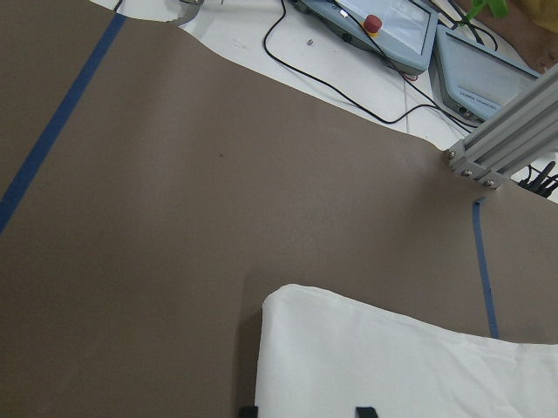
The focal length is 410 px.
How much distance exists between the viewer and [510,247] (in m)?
0.43

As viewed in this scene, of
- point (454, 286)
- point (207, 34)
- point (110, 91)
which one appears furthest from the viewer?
point (207, 34)

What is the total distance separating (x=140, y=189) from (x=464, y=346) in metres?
0.29

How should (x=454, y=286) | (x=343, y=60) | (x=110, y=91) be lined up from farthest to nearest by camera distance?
(x=343, y=60) > (x=454, y=286) > (x=110, y=91)

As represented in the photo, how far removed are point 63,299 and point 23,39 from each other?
0.21 metres

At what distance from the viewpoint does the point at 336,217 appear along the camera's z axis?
356 millimetres

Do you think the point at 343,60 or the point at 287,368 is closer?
the point at 287,368

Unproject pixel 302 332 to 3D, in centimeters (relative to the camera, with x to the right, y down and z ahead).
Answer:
(1.6, 8.6, 28.8)

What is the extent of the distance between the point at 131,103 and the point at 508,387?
0.39 meters

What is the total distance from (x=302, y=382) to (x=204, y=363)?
6.8 centimetres

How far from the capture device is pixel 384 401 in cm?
29.1

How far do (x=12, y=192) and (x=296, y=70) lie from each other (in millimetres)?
443

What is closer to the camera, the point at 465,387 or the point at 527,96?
the point at 465,387

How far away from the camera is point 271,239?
1.045 ft

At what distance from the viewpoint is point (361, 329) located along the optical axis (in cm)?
30.9

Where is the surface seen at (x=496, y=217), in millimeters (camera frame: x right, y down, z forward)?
(240, 7, 448)

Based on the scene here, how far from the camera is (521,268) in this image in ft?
1.39

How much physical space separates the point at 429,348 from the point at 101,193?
0.909ft

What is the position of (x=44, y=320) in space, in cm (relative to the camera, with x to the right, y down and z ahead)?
(-13.4, 6.2, 23.1)

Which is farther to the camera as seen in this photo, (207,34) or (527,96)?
(207,34)

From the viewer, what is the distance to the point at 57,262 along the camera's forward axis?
24.8 cm

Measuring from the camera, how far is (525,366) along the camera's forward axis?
0.36 meters

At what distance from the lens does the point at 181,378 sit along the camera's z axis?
245mm
